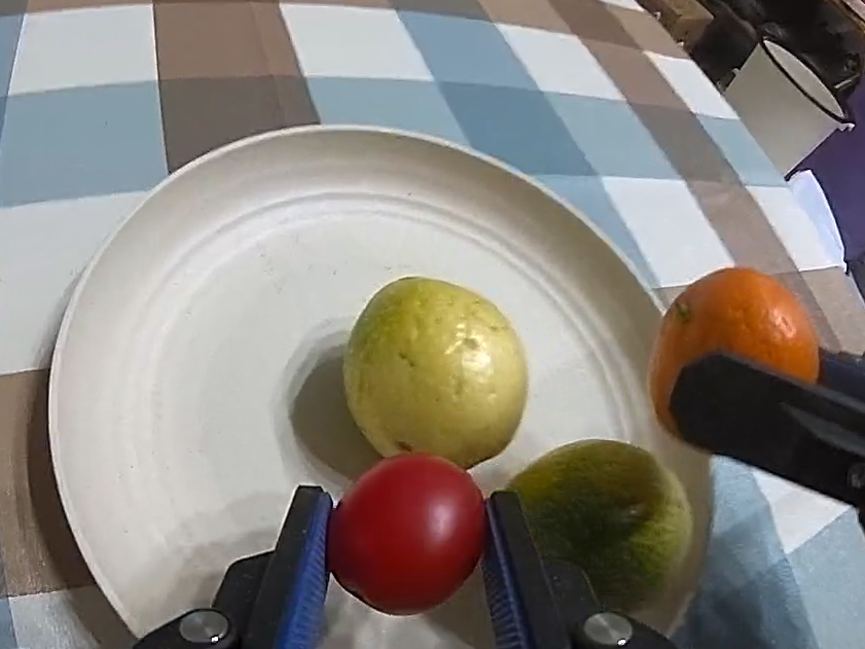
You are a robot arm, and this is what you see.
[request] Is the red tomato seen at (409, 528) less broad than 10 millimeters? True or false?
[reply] false
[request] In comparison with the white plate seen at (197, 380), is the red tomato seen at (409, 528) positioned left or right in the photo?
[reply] right
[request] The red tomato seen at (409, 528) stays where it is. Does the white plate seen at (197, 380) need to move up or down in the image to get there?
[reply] down
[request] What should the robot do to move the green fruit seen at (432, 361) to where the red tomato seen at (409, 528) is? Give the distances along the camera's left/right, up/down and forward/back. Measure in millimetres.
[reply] 6 millimeters left, 28 millimeters down, 39 millimeters back
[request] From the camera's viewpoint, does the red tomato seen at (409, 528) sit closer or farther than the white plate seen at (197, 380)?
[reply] closer
